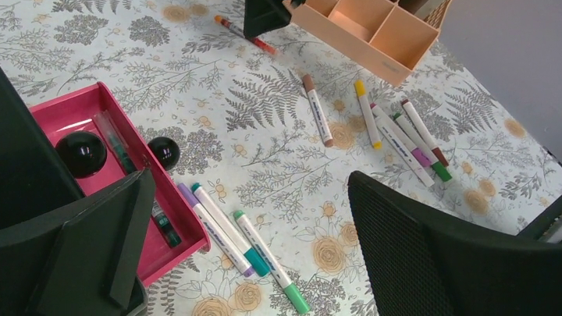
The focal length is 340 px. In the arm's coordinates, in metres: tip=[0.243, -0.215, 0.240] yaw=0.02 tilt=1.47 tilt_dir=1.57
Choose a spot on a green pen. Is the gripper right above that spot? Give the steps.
Green pen: at (101, 118)
Spot straight below the gripper: (189, 276)
Error right in the picture ≈ -0.104 m
Error up in the picture ≈ 0.116 m
Picture right, in the arm's axes = (cos(yaw), sin(yaw)) = (cos(0.02), sin(0.02)) = (1.000, 0.020)
Picture up, in the arm's axes = (-sin(yaw), cos(yaw)) = (-0.020, 1.000)
Move = error right * picture right + error up * picture up = -0.104 * (1.000, 0.020) + 0.116 * (-0.020, 1.000) = (-0.106, 0.114) m
Target = tip + move = (0.243, -0.215) + (-0.106, 0.114) = (0.137, -0.101) m
Distance to move = sqrt((-0.106)^2 + 0.114^2) = 0.156 m
Lined up (within 0.02 m)? 0.156 >= 0.02, so no
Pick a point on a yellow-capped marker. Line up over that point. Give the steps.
Yellow-capped marker: at (361, 93)
Spot straight below the gripper: (189, 276)
Error right in the picture ≈ 0.237 m
Error up in the picture ≈ 0.282 m
Picture right, in the arm's axes = (cos(yaw), sin(yaw)) = (cos(0.02), sin(0.02)) = (1.000, 0.020)
Picture up, in the arm's axes = (-sin(yaw), cos(yaw)) = (-0.020, 1.000)
Move = error right * picture right + error up * picture up = 0.237 * (1.000, 0.020) + 0.282 * (-0.020, 1.000) = (0.231, 0.287) m
Target = tip + move = (0.243, -0.215) + (0.231, 0.287) = (0.474, 0.072) m
Distance to move = sqrt(0.231^2 + 0.287^2) = 0.368 m
Already lined up (within 0.02 m)? 0.368 >= 0.02, so no
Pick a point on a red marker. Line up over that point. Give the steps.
Red marker: at (221, 19)
Spot straight below the gripper: (189, 276)
Error right in the picture ≈ 0.007 m
Error up in the picture ≈ 0.386 m
Picture right, in the arm's axes = (cos(yaw), sin(yaw)) = (cos(0.02), sin(0.02)) = (1.000, 0.020)
Picture up, in the arm's axes = (-sin(yaw), cos(yaw)) = (-0.020, 1.000)
Move = error right * picture right + error up * picture up = 0.007 * (1.000, 0.020) + 0.386 * (-0.020, 1.000) = (-0.001, 0.386) m
Target = tip + move = (0.243, -0.215) + (-0.001, 0.386) = (0.242, 0.171) m
Distance to move = sqrt((-0.001)^2 + 0.386^2) = 0.386 m
Already lined up (within 0.02 m)? 0.386 >= 0.02, so no
